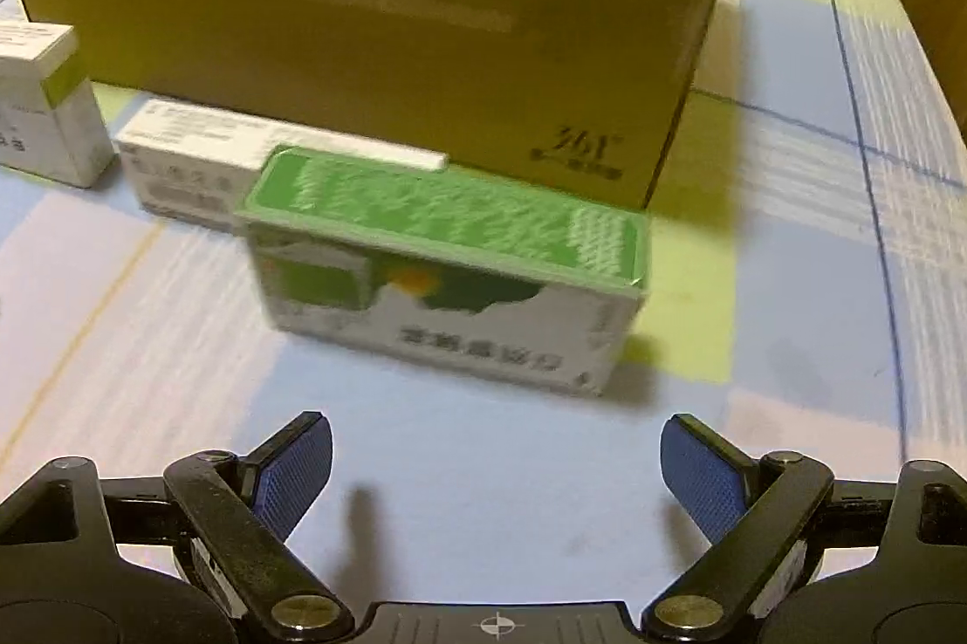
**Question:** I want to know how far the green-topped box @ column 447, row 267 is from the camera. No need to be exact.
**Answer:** Roughly 17 centimeters from the viewpoint.

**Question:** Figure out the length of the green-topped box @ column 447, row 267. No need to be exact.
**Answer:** Probably 11 centimeters.

